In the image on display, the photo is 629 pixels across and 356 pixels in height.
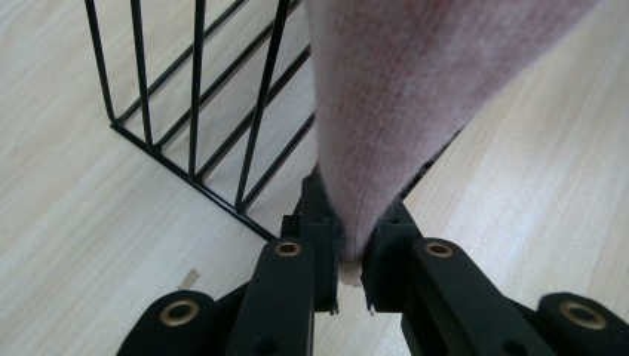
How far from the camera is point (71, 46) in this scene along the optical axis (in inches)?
8.53

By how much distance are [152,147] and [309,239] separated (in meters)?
0.15

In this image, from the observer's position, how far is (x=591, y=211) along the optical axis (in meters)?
0.19

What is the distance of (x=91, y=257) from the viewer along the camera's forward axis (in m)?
0.17

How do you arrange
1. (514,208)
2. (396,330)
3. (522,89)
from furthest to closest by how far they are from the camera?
(522,89), (514,208), (396,330)

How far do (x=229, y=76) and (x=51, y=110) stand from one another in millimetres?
113

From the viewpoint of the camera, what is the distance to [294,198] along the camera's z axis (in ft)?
0.62

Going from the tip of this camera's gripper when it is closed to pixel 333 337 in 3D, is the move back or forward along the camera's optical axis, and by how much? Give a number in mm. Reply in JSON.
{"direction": "forward", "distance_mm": 54}

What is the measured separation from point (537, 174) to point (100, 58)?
0.26 meters

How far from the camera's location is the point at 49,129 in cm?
19.7

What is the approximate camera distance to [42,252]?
0.17 metres

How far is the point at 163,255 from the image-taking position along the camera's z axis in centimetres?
17.6

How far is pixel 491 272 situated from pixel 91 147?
0.808 ft

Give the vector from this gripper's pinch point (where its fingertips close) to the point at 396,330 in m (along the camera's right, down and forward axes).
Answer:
(0.034, 0.073, 0.056)

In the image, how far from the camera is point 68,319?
165mm

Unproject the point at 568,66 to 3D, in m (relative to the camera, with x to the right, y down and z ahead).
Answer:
(0.179, -0.079, 0.225)

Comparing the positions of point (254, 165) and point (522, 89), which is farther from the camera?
point (522, 89)

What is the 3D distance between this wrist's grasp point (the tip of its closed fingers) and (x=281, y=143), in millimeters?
95

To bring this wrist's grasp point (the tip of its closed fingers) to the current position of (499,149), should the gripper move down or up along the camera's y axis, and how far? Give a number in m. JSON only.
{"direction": "up", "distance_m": 0.026}

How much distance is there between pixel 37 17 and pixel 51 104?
7.4 cm

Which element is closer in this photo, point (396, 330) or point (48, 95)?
point (396, 330)

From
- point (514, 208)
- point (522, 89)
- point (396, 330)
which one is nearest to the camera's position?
point (396, 330)

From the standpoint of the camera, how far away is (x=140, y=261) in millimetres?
175

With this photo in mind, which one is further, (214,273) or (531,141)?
(531,141)

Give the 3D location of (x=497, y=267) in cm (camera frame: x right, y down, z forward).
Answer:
(10.4, 5.1, 18.2)

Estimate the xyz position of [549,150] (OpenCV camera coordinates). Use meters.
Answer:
(0.150, -0.018, 0.205)
